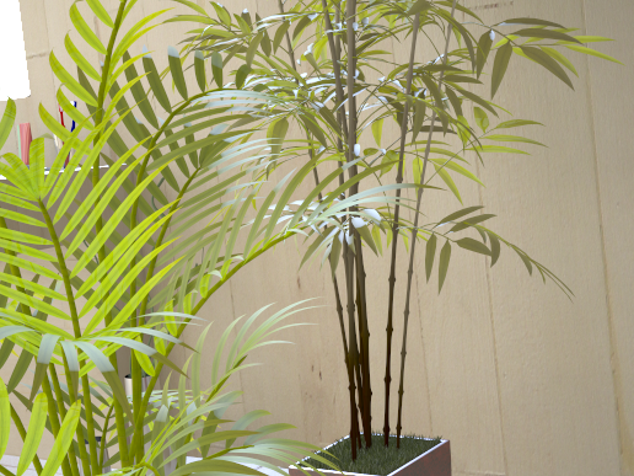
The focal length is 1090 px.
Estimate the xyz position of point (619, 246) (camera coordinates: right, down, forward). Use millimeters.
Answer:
(595, 17, 2099)

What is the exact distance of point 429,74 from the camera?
1810mm

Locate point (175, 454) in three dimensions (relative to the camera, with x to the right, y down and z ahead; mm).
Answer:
(-145, 222, 1144)

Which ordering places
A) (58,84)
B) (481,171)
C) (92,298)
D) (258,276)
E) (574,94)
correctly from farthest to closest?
1. (58,84)
2. (258,276)
3. (481,171)
4. (574,94)
5. (92,298)

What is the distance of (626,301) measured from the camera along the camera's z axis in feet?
6.92

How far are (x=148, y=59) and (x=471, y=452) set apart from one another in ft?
4.22

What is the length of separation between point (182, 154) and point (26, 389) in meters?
1.90

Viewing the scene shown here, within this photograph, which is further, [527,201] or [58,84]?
[58,84]

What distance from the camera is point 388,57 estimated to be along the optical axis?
2355 millimetres

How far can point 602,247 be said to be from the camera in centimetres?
212

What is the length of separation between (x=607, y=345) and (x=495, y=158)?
0.44 m

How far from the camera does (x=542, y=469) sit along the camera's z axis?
228 centimetres

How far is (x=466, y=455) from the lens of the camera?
7.83 feet

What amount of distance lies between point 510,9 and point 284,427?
3.63 ft

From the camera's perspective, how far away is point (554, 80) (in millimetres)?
2131

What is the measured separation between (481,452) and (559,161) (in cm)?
67

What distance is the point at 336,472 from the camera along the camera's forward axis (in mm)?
1777

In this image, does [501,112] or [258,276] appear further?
[258,276]

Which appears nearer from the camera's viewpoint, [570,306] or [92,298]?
[92,298]

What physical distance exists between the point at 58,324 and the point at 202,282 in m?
1.81

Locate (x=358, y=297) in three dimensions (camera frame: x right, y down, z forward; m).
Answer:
(0.07, 0.10, 1.85)

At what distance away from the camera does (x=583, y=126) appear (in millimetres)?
2108

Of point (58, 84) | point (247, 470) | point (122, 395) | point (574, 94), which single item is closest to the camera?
point (122, 395)
